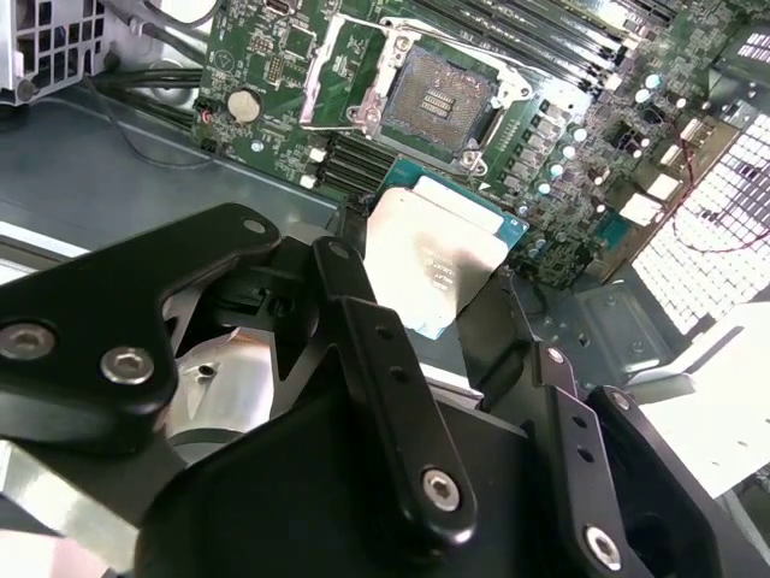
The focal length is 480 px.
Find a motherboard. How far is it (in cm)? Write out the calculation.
Pixel: (555, 107)
Edge pixels: (200, 144), (702, 144)
Size in pixels = 702 − 200 = 502 px
True size ≈ 32.5 cm
Distance from the camera = focal length × true size ÷ size in pixels = 480 × 32.5 ÷ 502 = 31.1 cm
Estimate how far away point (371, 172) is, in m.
0.33
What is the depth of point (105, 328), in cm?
6.7
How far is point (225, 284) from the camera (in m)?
0.10
